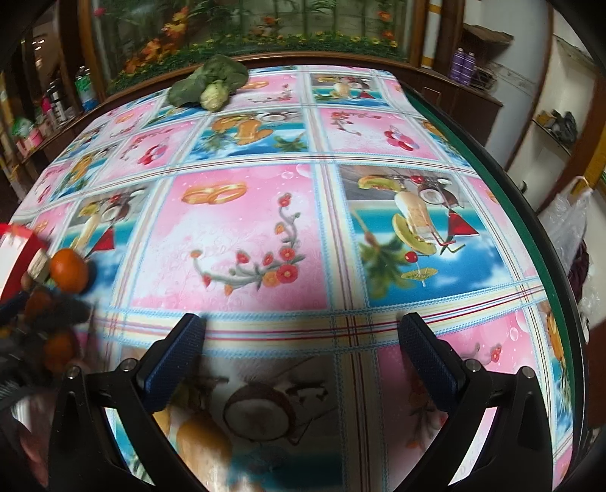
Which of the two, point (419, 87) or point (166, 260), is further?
point (419, 87)

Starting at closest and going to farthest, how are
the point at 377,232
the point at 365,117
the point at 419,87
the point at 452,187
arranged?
the point at 377,232
the point at 452,187
the point at 365,117
the point at 419,87

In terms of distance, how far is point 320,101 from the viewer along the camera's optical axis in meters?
0.292

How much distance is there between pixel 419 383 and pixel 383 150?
0.206 m

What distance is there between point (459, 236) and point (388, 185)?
0.071m

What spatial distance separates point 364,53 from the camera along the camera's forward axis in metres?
0.836

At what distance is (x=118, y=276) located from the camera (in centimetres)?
12.6

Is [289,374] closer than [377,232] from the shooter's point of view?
Yes

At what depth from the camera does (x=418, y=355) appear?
8.4cm

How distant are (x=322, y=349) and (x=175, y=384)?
0.069 meters

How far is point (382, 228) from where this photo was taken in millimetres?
149

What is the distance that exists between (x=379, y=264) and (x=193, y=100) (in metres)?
0.351

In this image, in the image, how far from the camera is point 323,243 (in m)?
0.142

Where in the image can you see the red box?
(15, 242)

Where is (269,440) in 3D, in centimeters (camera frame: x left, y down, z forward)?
(1.4, 8.6, 7.8)

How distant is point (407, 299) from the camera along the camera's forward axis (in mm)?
119

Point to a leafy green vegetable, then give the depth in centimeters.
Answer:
[212, 85], 26.1 centimeters

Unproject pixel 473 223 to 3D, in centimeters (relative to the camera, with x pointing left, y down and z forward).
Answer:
(-14.4, -2.1, 15.4)

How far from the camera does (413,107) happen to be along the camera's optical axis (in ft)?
1.027
